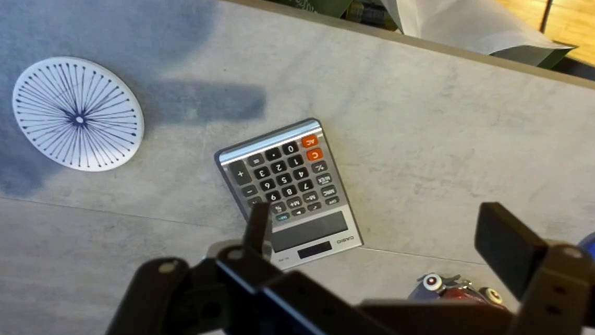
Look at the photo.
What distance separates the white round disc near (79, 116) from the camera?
13 inches
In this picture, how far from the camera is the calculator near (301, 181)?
14 inches
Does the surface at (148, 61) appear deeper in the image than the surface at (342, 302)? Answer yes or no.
yes
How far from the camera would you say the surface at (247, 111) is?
14 inches
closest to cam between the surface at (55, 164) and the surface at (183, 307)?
the surface at (183, 307)
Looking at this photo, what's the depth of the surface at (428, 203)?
16 inches
